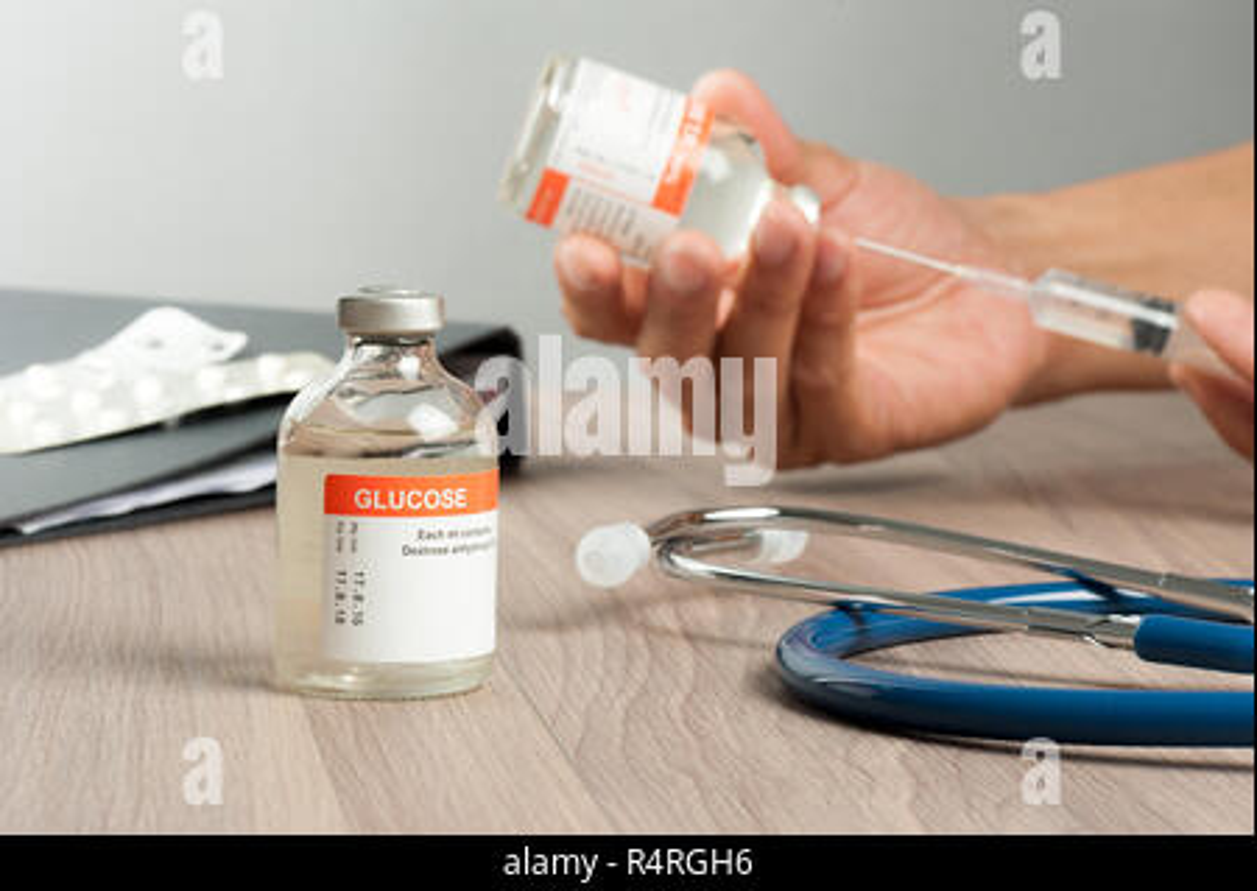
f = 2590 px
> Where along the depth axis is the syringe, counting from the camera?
66.1cm.
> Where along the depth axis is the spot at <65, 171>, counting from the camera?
61.2cm.
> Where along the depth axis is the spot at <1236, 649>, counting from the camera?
42.4cm.
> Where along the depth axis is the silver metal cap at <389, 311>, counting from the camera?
46.6cm.
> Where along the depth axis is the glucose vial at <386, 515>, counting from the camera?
46.1cm.
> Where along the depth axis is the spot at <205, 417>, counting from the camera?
64.7cm.
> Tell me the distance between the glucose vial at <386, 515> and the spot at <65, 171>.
19.2cm.
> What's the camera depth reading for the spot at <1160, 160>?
83.8cm.
